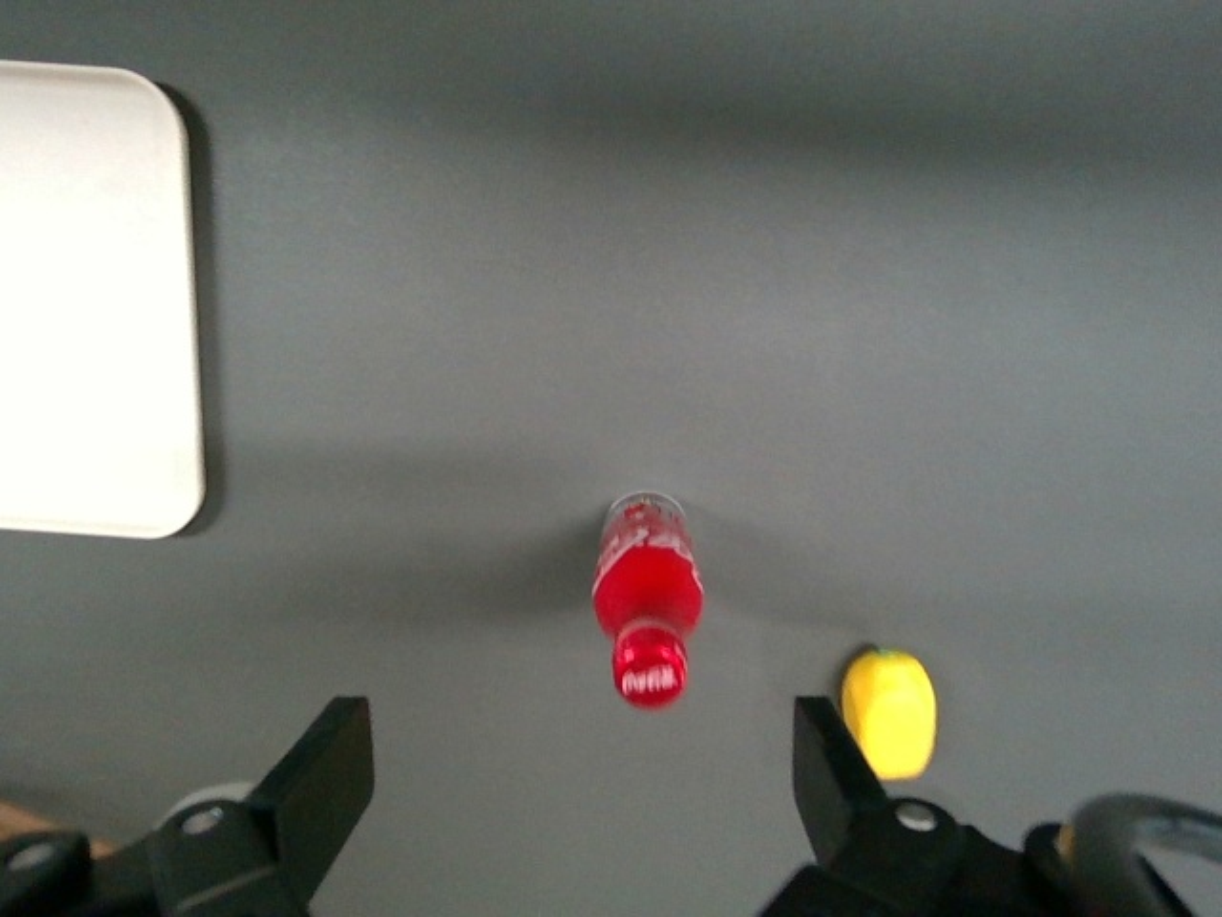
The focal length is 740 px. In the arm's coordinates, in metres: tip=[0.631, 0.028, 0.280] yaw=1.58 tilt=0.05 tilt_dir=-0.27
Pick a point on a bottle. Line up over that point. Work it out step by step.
Bottle: pixel (650, 589)
Going straight down, the gripper lands at: (612, 463)
Offset right in the picture ≈ 0.019 m
Offset up in the picture ≈ -0.028 m
Picture right, in the arm's axes = (cos(yaw), sin(yaw)) = (cos(1.58), sin(1.58)) = (-0.009, 1.000)
Picture up, in the arm's axes = (-sin(yaw), cos(yaw)) = (-1.000, -0.009)
Move = offset right × picture right + offset up × picture up = 0.019 × (-0.009, 1.000) + (-0.028) × (-1.000, -0.009) = (0.028, 0.019) m
Goal = tip + move = (0.631, 0.028) + (0.028, 0.019) = (0.659, 0.047) m
Distance to move = √(0.028² + 0.019²) = 0.034 m
Lined up before the move (within 0.02 m)? 0.034 ≥ 0.02, so no
